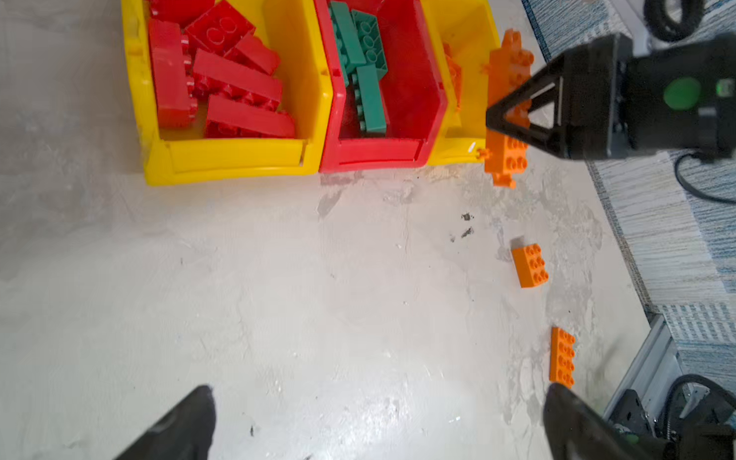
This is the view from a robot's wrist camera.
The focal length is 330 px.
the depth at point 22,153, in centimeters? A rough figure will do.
approximately 21 cm
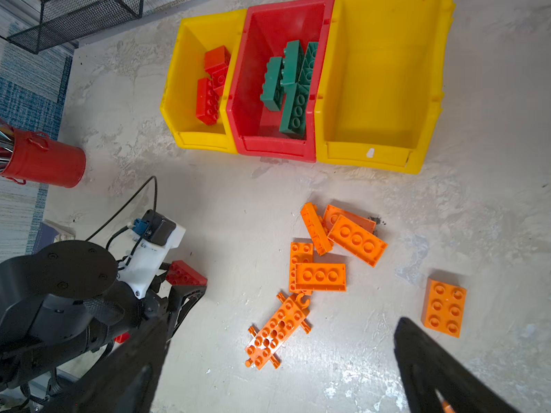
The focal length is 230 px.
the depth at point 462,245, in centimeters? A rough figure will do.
approximately 26 cm
